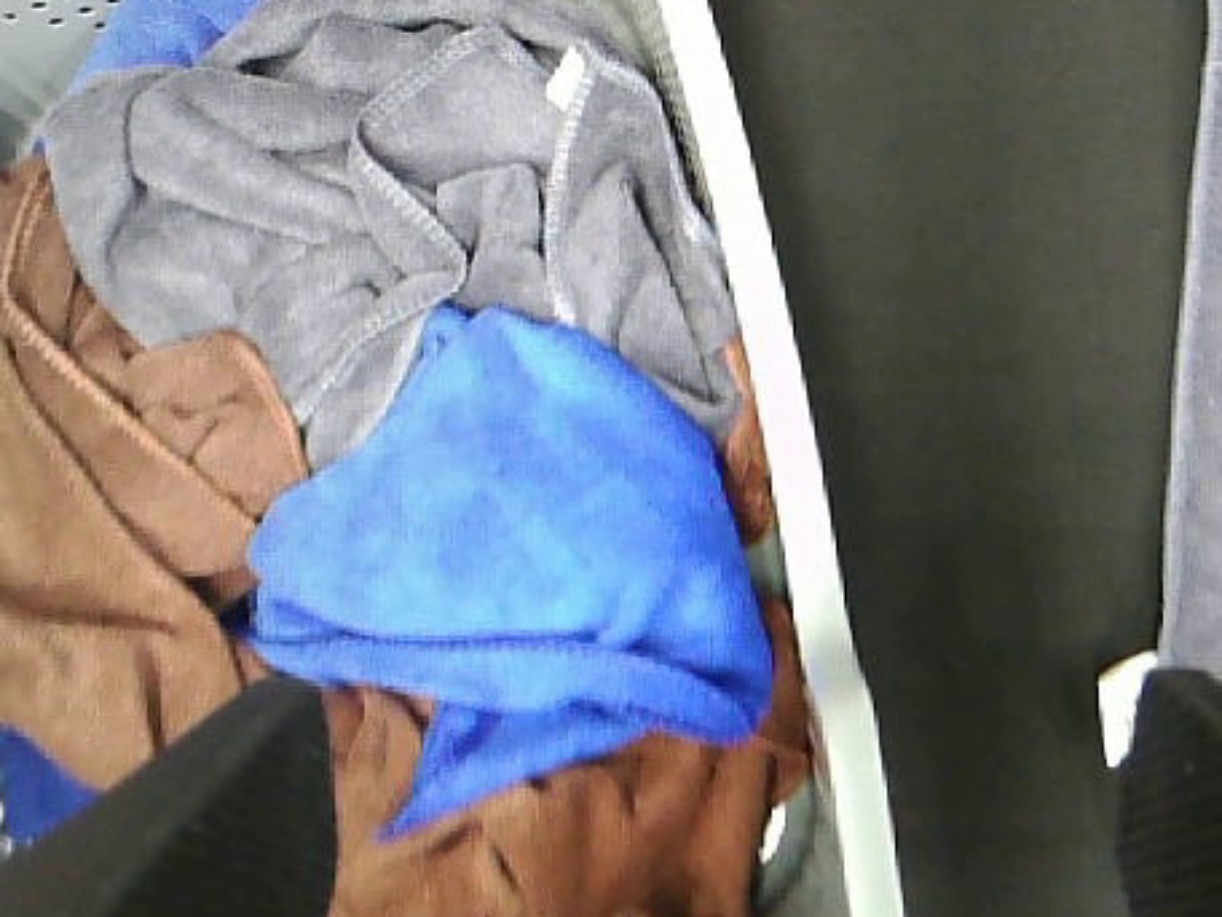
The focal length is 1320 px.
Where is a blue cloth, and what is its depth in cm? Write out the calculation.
Location: (518, 532)
Edge pixels: (254, 617), (722, 487)
Size in pixels = sqrt((722 - 254)^2 + (617 - 487)^2) = 486 px
Physical size: about 14.6 cm
Distance = focal length * physical size / size in pixels = 1320 * 14.6 / 486 = 39.7 cm
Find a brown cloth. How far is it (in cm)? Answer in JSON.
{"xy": [62, 510], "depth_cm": 38.3}
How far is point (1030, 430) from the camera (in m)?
0.446
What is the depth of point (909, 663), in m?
0.435
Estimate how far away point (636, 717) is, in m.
0.369
